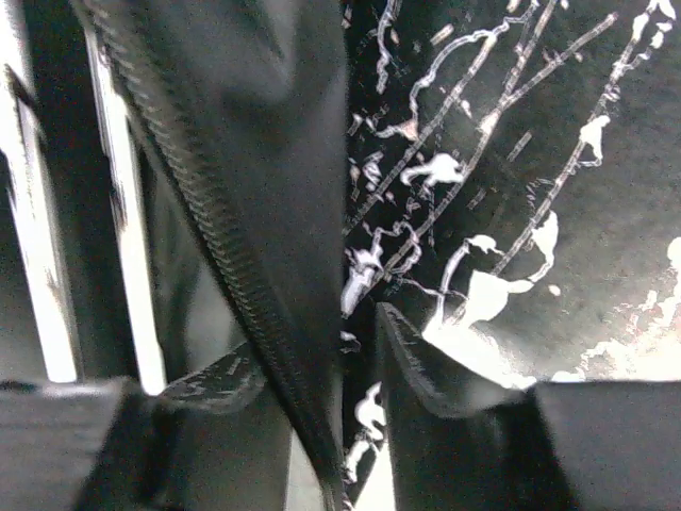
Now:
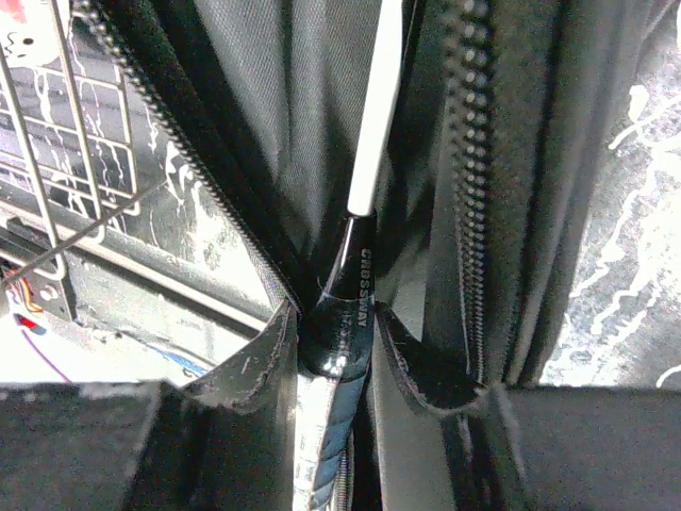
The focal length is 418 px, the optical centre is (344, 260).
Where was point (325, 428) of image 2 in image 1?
out of view
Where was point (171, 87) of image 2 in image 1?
moved
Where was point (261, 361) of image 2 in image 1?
on the gripper
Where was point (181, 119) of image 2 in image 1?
moved
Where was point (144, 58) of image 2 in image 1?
moved
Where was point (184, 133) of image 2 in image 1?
moved
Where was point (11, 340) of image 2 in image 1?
out of view
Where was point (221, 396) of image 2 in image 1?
on the gripper
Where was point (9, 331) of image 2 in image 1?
out of view
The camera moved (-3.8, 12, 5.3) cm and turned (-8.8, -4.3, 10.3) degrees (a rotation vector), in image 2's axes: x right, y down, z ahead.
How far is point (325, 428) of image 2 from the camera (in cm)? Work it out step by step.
Same point in image 1: out of view, so can't triangulate
Depth ~ 13.5 cm
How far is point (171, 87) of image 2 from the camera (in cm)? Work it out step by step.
Same point in image 1: it moved, so can't triangulate
Depth ~ 8.2 cm
